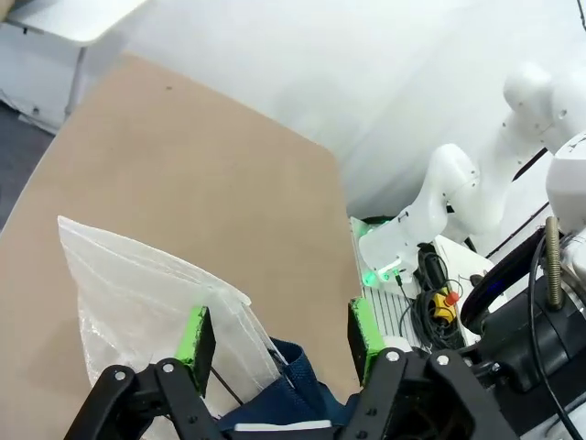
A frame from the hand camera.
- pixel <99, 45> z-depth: 111.3 centimeters.
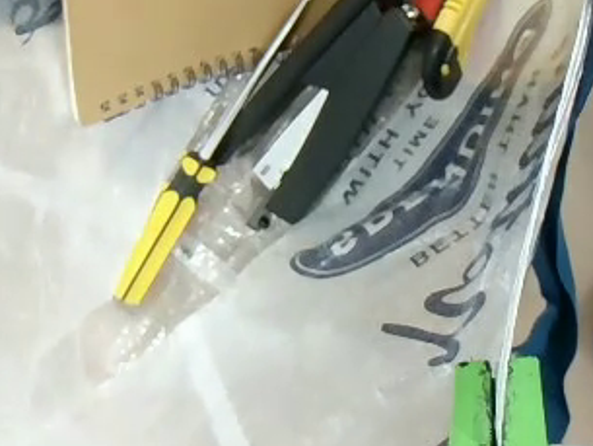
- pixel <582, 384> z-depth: 35.7 centimeters.
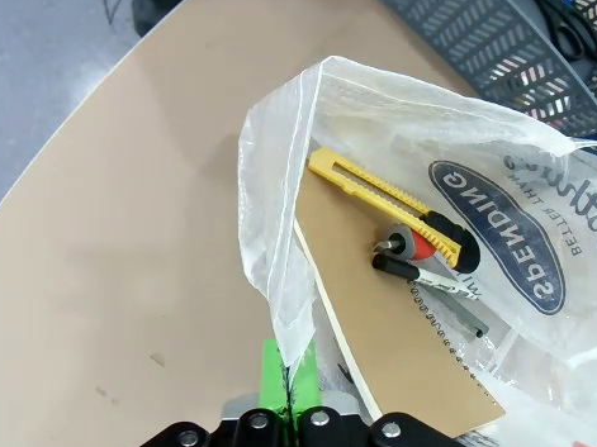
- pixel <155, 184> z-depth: 35.7 centimeters.
